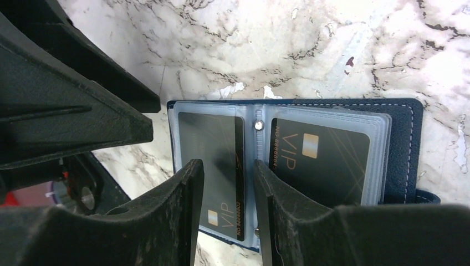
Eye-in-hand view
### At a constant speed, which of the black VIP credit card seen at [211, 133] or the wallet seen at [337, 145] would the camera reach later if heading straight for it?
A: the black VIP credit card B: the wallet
A

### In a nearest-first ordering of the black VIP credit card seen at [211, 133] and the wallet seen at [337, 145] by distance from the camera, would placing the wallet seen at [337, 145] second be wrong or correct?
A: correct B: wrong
B

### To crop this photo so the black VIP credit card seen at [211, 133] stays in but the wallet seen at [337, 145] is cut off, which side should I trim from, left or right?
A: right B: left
A

